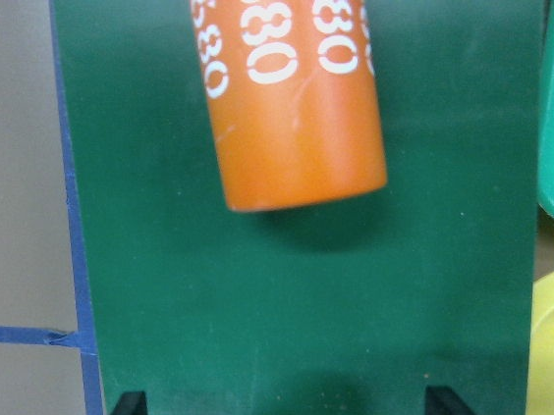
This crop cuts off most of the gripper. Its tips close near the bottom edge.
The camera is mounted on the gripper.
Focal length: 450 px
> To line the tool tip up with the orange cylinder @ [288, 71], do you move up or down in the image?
Up in the wrist-cam view.
